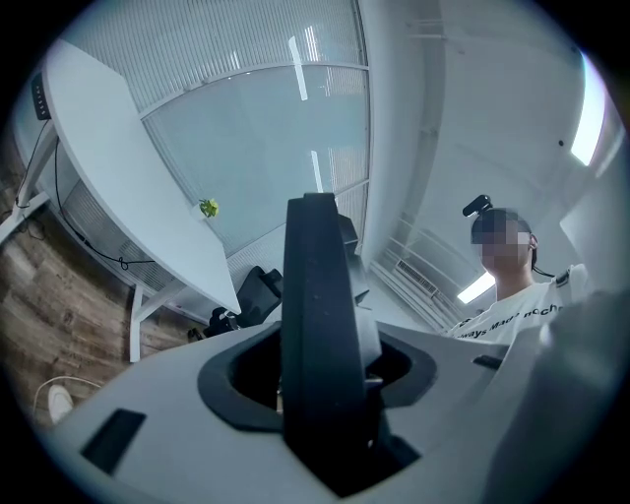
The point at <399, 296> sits 283 centimeters from the camera.
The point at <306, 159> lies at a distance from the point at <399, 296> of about 307 centimeters.
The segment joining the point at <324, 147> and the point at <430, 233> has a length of 229 centimeters.
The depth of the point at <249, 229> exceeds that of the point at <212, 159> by 42 centimeters.
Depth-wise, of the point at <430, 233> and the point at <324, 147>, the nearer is the point at <324, 147>.
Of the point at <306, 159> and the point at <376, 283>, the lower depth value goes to the point at <306, 159>.
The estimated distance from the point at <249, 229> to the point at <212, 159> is 56 centimeters.
